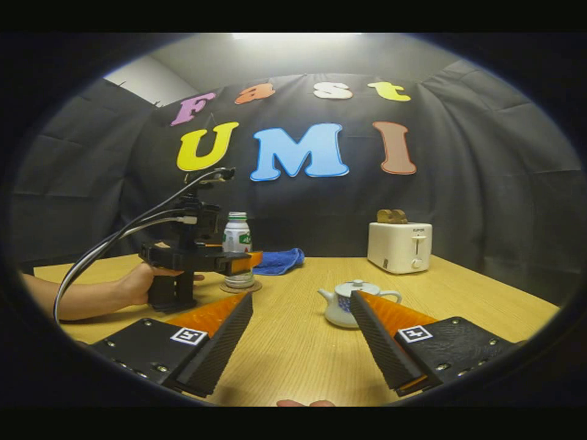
viewer distance to the surface at (x=280, y=166) (centimeters) = 69.7
viewer distance to the surface at (x=292, y=174) (centimeters) = 69.0
viewer distance to the surface at (x=365, y=182) (centimeters) = 64.8
viewer distance to the surface at (x=307, y=101) (centimeters) = 69.0
viewer distance to the surface at (x=415, y=137) (centimeters) = 60.2
viewer distance to the surface at (x=291, y=123) (centimeters) = 69.8
